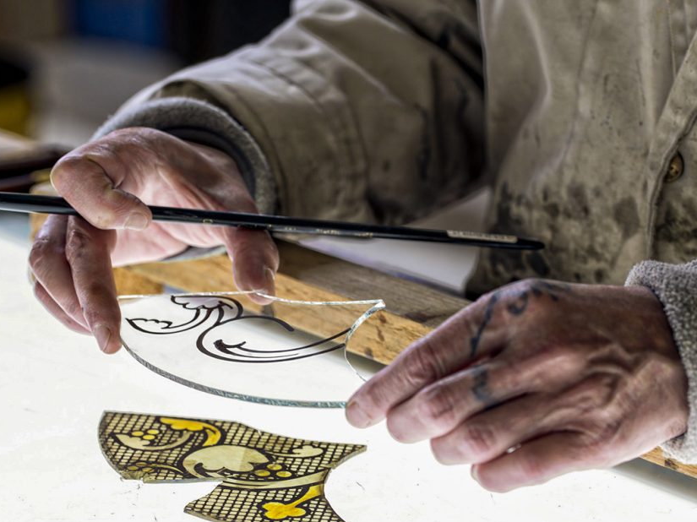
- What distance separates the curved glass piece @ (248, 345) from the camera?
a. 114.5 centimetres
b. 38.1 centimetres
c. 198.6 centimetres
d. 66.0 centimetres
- d. 66.0 centimetres
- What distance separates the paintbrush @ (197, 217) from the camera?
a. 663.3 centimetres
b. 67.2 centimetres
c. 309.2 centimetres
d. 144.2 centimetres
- b. 67.2 centimetres
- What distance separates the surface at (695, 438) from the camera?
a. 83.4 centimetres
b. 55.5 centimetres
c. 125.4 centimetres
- b. 55.5 centimetres
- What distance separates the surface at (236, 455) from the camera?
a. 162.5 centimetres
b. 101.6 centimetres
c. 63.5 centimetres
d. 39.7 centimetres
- c. 63.5 centimetres
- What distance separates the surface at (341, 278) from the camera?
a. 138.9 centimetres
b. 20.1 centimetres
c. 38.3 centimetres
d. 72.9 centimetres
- d. 72.9 centimetres
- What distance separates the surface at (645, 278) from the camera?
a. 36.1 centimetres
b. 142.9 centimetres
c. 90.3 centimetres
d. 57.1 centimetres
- d. 57.1 centimetres
